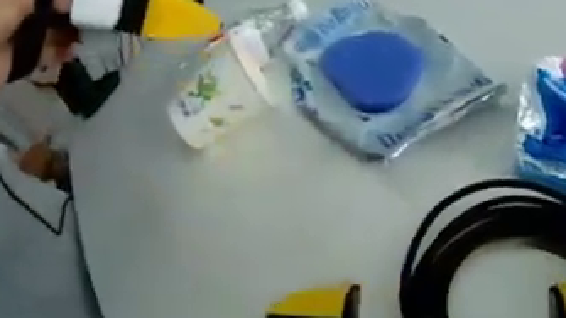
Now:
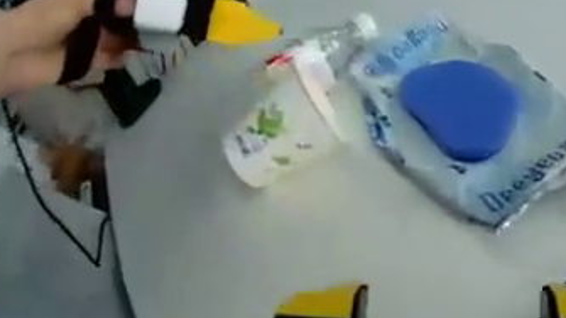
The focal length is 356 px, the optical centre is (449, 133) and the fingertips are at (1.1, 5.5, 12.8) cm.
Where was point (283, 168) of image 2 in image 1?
[218, 129]
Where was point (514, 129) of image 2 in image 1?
[417, 84]
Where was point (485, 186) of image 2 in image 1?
[384, 129]
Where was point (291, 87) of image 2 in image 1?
[226, 57]
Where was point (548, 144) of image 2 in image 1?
[444, 93]
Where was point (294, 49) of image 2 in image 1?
[233, 29]
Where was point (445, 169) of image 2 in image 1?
[351, 119]
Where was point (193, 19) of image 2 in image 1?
[128, 14]
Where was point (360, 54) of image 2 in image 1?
[292, 33]
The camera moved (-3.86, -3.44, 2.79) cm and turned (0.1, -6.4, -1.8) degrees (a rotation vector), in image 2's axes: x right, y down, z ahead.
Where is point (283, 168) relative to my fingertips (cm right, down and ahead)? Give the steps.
Same point in image 1: (218, 129)
Lens distortion: too large to triangulate
Depth ≈ 23.8 cm
Right of the camera ≈ -12.1 cm
Down from the camera ≈ 2.5 cm
From the fingertips = (right, down, depth) - fingertips = (-12.1, 2.5, 23.8) - (1.1, 5.5, 12.8) = (-13.2, -3.0, 11.0) cm
If I closed now, would that point be between the fingertips? no
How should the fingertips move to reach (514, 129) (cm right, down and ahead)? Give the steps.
Same point in image 1: (417, 84)
Lens distortion: small
With the camera's turn undone = (417, 84) rotated by (-0.1, 6.4, 1.8) degrees = (458, 84)
Disparity in x = 458 - 514 = -56 px
Pixels from centre = 458 - 449 = 9 px
Depth = (focal length · move right - pixels from centre · move ahead) / disparity = (356 · (-3.86) - 9 · 2.79) / (-56) = (-1374.16 - 25.11) / (-56) = -1399.27 / (-56) = 25.0 cm
Right of the camera = (x - centre x) · depth / focal length = (514 - 449) · 25.0 / 356 = 4.6 cm
Down from the camera = (y - centre y) · depth / focal length = (129 - 133) · 25.0 / 356 = -0.3 cm
From the fingertips = (right, down, depth) - fingertips = (4.6, -0.3, 25.0) - (1.1, 5.5, 12.8) = (3.5, -5.8, 12.2) cm
If I closed now, would that point be between the fingertips? no
